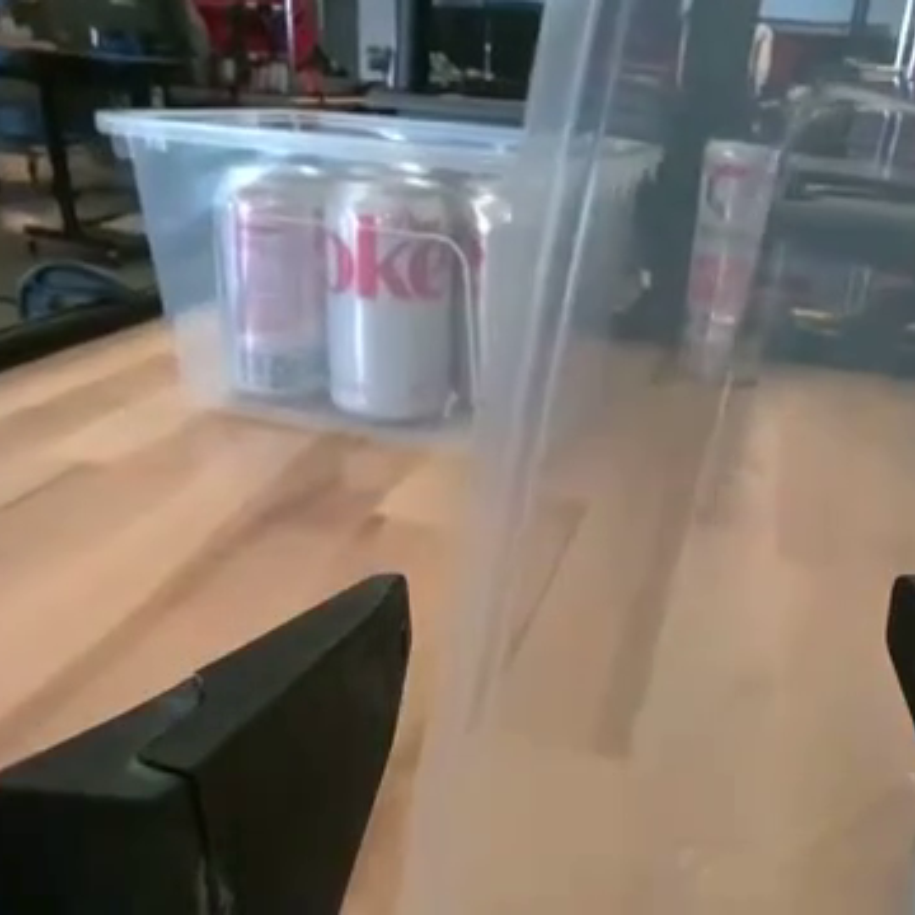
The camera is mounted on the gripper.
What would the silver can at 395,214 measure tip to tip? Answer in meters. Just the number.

0.122

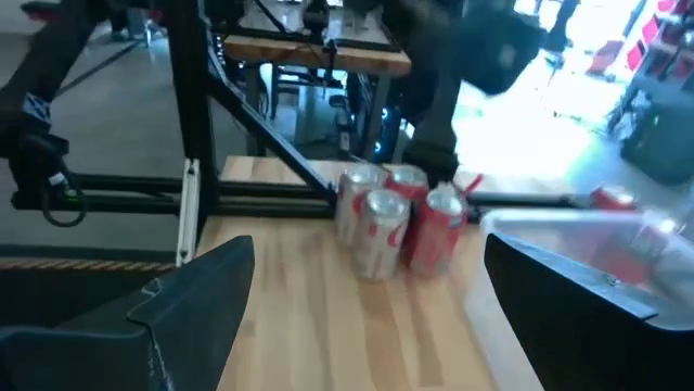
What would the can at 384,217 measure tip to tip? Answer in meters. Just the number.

0.132

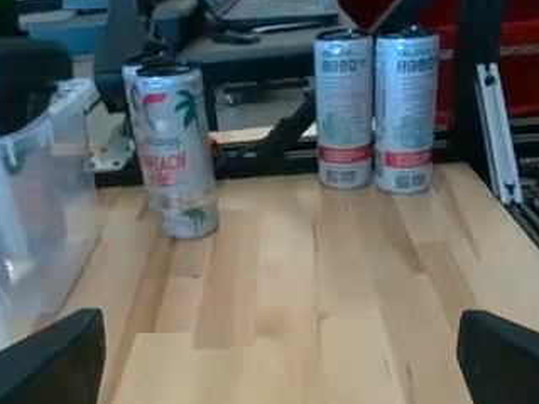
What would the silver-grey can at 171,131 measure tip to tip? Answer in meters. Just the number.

0.158

